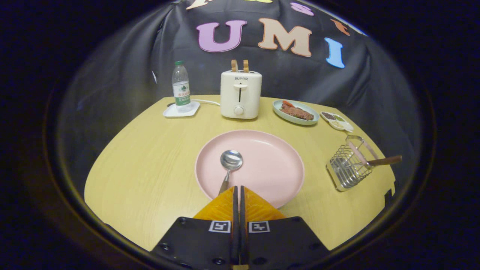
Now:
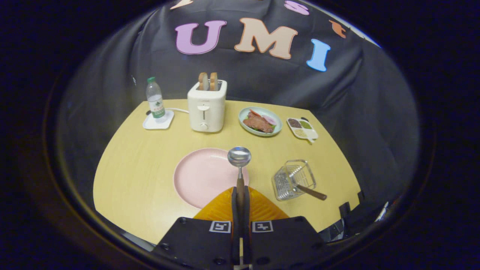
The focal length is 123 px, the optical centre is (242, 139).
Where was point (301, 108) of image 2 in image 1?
[329, 106]
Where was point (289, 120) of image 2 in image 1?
[323, 113]
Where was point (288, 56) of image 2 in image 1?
[308, 54]
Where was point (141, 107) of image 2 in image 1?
[161, 102]
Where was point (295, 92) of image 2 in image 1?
[321, 90]
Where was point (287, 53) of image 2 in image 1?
[307, 51]
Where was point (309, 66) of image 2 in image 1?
[329, 63]
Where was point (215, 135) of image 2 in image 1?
[250, 123]
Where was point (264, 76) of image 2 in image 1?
[290, 73]
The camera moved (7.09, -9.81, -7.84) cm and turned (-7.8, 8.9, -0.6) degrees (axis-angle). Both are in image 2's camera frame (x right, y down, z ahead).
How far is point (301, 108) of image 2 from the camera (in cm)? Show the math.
Match in image 1: (329, 106)
Lens distortion: too large to triangulate
Depth by eye ≈ 83.7 cm
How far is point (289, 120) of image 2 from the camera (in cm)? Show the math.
Match in image 1: (323, 113)
Lens distortion: too large to triangulate
Depth by eye ≈ 61.1 cm
